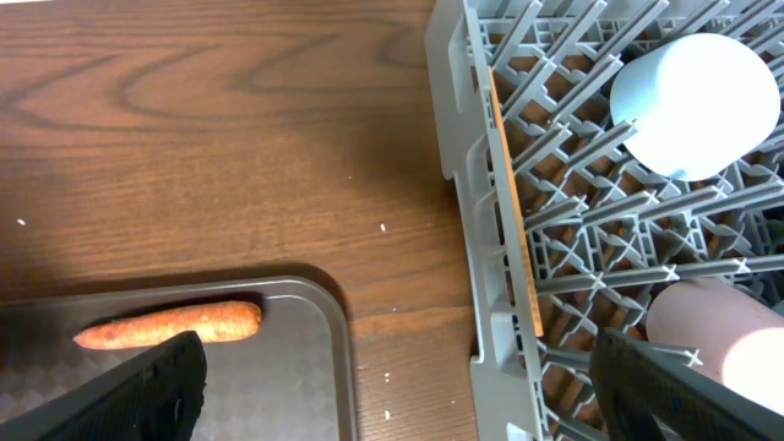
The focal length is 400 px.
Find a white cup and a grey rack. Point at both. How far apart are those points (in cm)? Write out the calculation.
White cup: pixel (695, 91), depth ≈ 28.7 cm
Grey rack: pixel (632, 230), depth ≈ 34.6 cm
Offset in the image plane ≈ 10.4 cm
Depth offset = 34.6 − 28.7 = 5.9 cm
Total distance = √(offset in the image plane² + depth offset²) = √(10.4² + 5.9²) = 12.0 cm
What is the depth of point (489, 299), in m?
0.275
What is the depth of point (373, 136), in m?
0.363
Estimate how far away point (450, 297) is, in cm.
33.6
